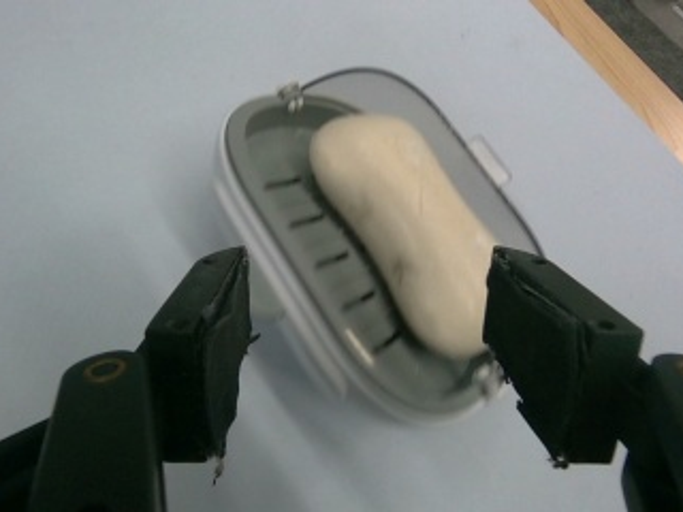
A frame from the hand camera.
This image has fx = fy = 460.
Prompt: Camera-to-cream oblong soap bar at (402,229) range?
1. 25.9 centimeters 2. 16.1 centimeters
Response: 2.

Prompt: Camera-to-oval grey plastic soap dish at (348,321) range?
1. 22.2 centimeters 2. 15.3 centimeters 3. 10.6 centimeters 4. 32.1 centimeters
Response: 2.

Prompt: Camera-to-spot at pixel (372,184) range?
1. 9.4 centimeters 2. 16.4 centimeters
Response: 2.

